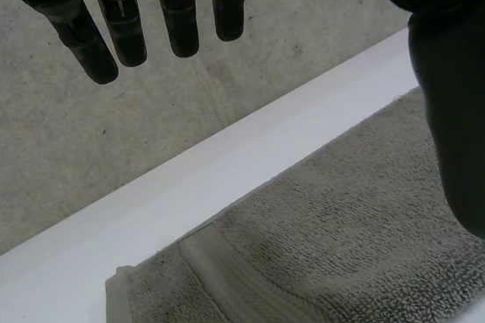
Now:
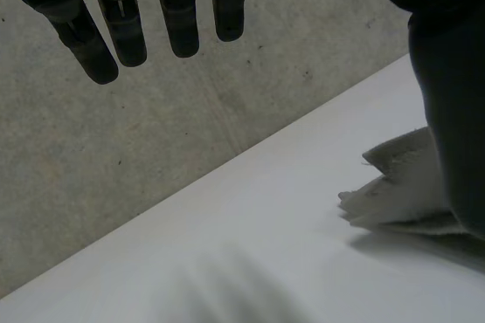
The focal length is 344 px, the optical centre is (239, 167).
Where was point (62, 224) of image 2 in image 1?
[44, 193]
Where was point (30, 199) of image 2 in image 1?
[11, 166]
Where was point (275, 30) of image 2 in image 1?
[266, 1]
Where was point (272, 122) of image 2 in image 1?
[260, 96]
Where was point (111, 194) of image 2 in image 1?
[95, 163]
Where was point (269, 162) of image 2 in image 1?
[256, 134]
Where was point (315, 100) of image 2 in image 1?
[305, 76]
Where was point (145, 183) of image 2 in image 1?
[130, 154]
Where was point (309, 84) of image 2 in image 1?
[299, 58]
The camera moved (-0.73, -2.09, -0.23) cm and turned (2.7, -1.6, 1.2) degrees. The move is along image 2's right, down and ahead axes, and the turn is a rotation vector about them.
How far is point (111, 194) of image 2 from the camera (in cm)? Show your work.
In image 1: (95, 163)
Lens distortion: small
Without the rotation = (95, 163) rotated by (-2.7, 1.6, -1.2) degrees = (106, 182)
Disparity in y = 182 - 194 = -12 px
Pixels from centre = 182 - 167 = 15 px
Depth = (focal length × move down - pixels from centre × move ahead) / disparity = (344 × (-2.09) - 15 × (-0.23)) / (-12) = (-718.96 - (-3.45)) / (-12) = -715.51 / (-12) = 59.6 cm
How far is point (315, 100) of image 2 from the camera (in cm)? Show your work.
In image 1: (305, 76)
Lens distortion: small
Without the rotation = (305, 76) rotated by (-2.7, 1.6, -1.2) degrees = (312, 91)
Disparity in y = 91 - 100 = -9 px, too small to triangulate
Depth ≈ 74.3 cm
